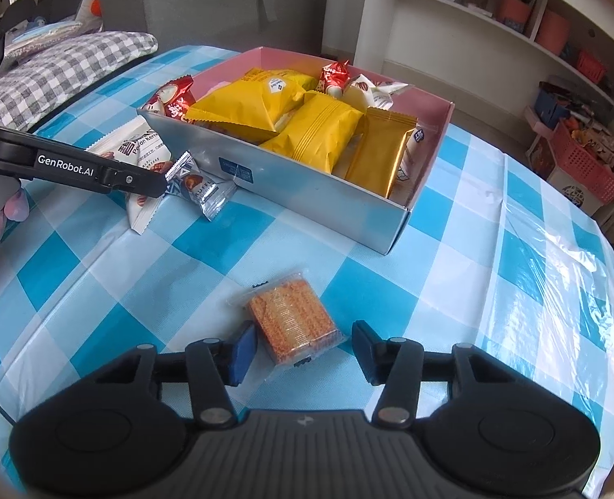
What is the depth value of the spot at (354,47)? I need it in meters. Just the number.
1.027
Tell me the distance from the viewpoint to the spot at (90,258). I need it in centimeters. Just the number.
18.7
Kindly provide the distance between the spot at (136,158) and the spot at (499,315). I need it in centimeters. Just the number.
29.1
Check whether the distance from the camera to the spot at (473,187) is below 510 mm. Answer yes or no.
Yes.
